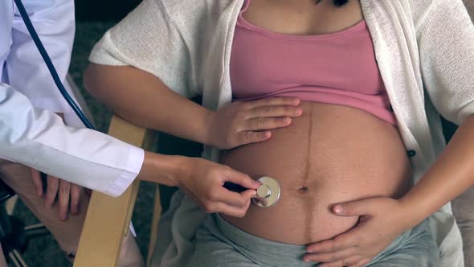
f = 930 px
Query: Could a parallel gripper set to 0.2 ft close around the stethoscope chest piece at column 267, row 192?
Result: yes
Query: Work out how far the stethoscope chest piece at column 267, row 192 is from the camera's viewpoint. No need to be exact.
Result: Its depth is about 5 ft.
